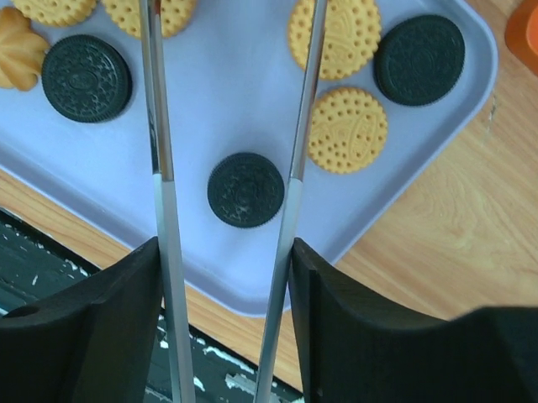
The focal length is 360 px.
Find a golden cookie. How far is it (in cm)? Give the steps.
Pixel: (350, 123)
Edge pixels: (343, 173), (354, 88)
Size in pixels = sqrt((354 - 343)^2 + (173 - 88)^2) = 86 px
Real size ≈ 4.7 cm
Distance = focal length * real size / size in pixels = 360 * 4.7 / 86 = 19.7 cm
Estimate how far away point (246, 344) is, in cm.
27.2
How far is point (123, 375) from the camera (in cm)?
9.6
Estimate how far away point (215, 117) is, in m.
0.211
